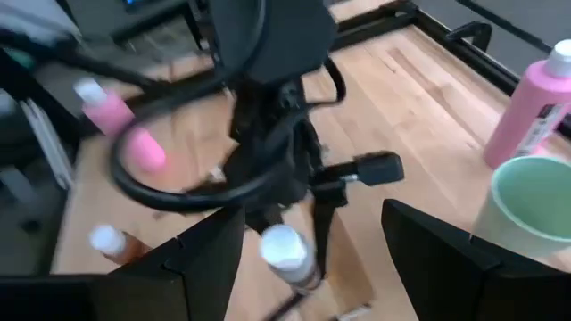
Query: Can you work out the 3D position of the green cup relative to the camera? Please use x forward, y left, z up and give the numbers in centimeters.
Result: [29.3, -24.9, -5.0]
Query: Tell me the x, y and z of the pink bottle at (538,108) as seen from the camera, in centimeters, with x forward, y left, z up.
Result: [28.6, -24.7, 5.2]
